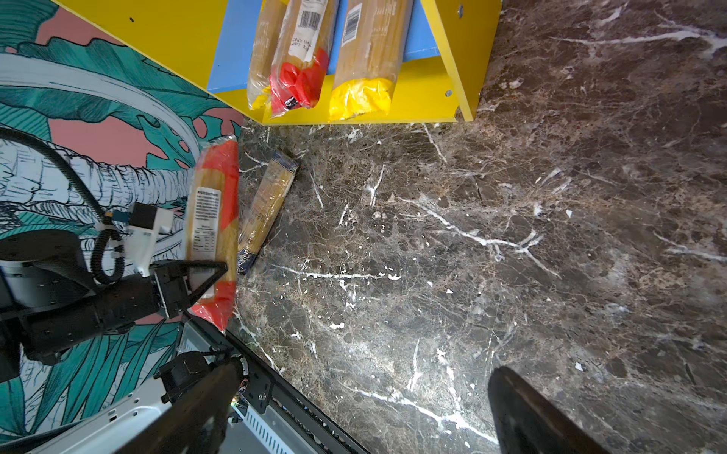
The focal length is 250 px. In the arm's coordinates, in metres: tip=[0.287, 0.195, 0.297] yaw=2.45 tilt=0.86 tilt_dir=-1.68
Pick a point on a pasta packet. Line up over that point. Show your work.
Pasta packet: pixel (210, 226)
Spot straight below the gripper: (480, 321)
Gap right in the picture ≈ -0.353 m
Gap up in the picture ≈ 0.127 m
Picture right, in the arm's axes = (cos(yaw), sin(yaw)) = (cos(2.45), sin(2.45)) = (-0.770, 0.638)
Picture up, in the arm's axes = (-sin(yaw), cos(yaw)) = (-0.638, -0.770)
Move = gap right × picture right + gap up × picture up = -0.353 × (-0.770, 0.638) + 0.127 × (-0.638, -0.770) = (0.191, -0.323) m
Goal = tip + move = (0.287, 0.195) + (0.191, -0.323) = (0.478, -0.128) m
Distance to move = √(0.191² + (-0.323)²) = 0.375 m
Already lined up (within 0.02 m)? 0.375 ≥ 0.02, so no
